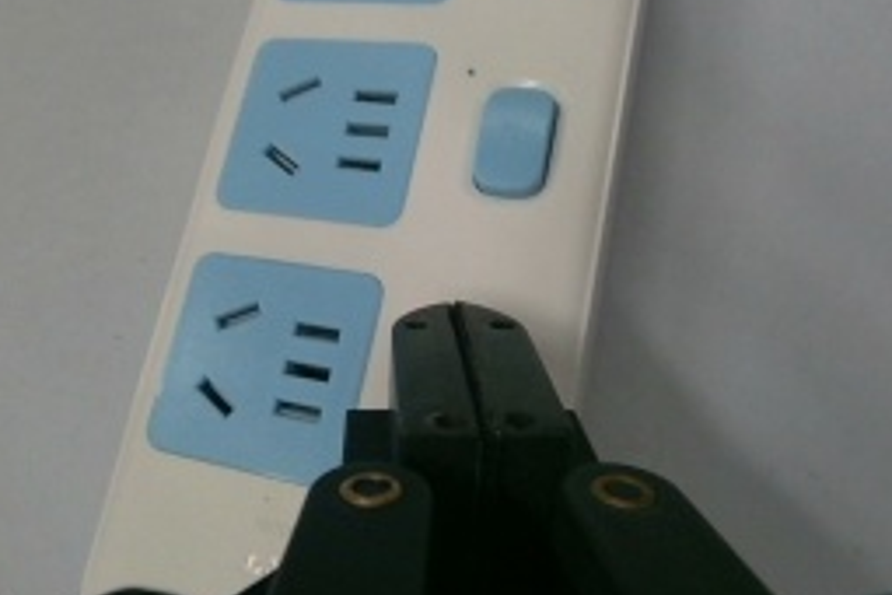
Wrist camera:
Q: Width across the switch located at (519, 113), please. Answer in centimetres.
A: 1.1 cm
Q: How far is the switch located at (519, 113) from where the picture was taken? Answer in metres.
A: 0.121 m
